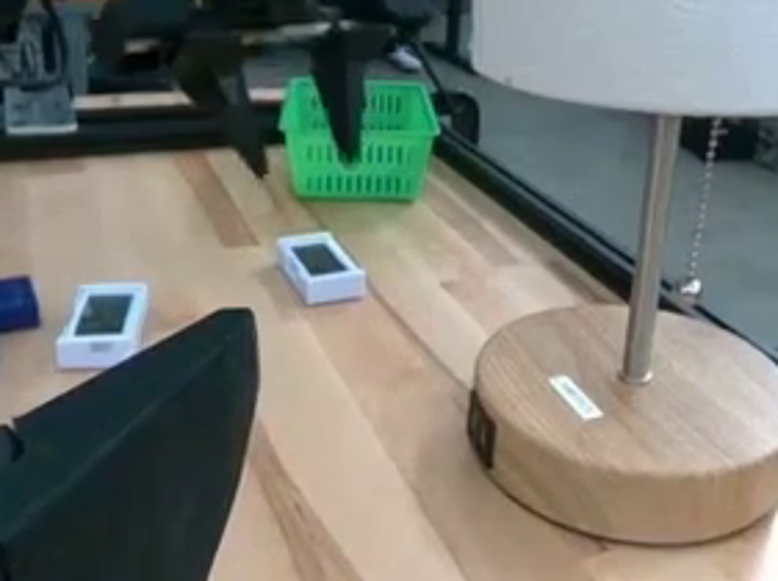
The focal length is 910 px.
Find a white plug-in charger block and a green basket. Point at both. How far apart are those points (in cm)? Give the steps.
White plug-in charger block: pixel (328, 278), depth ≈ 50.7 cm
Green basket: pixel (383, 178), depth ≈ 65.2 cm
Difference across the image ≈ 6.3 cm
Depth difference = 65.2 - 50.7 = 14.5 cm
Straight-line distance = √(difference across the image² + depth difference²) = √(6.3² + 14.5²) = 15.8 cm
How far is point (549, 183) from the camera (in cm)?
325.9
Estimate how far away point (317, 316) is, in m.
0.493
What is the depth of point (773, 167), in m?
3.638
